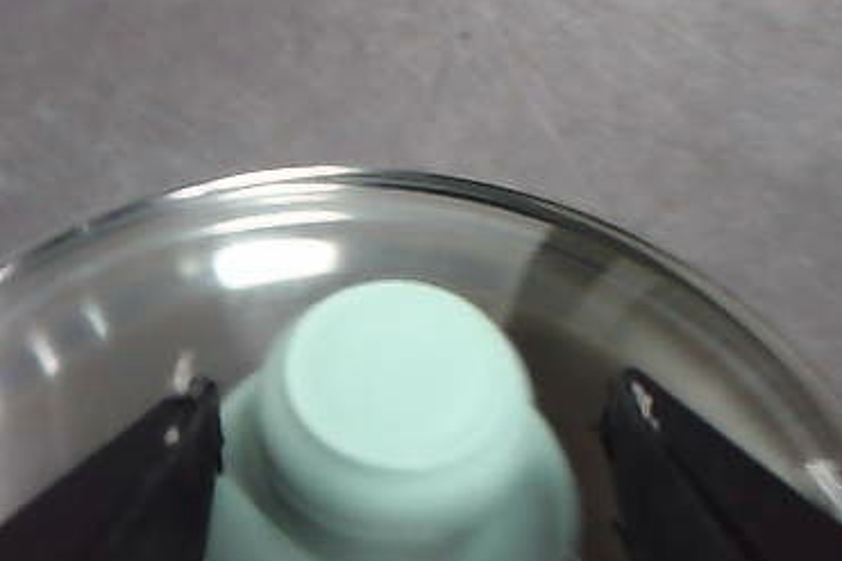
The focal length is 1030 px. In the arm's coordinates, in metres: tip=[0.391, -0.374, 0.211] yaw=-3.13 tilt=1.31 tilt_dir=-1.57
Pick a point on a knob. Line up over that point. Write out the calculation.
Knob: at (393, 409)
Where the gripper would land: (424, 407)
Gap right in the picture ≈ -0.003 m
Gap up in the picture ≈ -0.008 m
Picture right, in the arm's axes = (cos(yaw), sin(yaw)) = (cos(-3.13), sin(-3.13)) = (-1.000, -0.012)
Picture up, in the arm's axes = (-sin(yaw), cos(yaw)) = (0.012, -1.000)
Move = gap right × picture right + gap up × picture up = -0.003 × (-1.000, -0.012) + (-0.008) × (0.012, -1.000) = (0.003, 0.008) m
New position = tip + move = (0.391, -0.374) + (0.003, 0.008) = (0.394, -0.366) m
Distance to move = √(0.003² + 0.008²) = 0.009 m
Lined up already (within 0.02 m)? 0.009 < 0.02, so yes
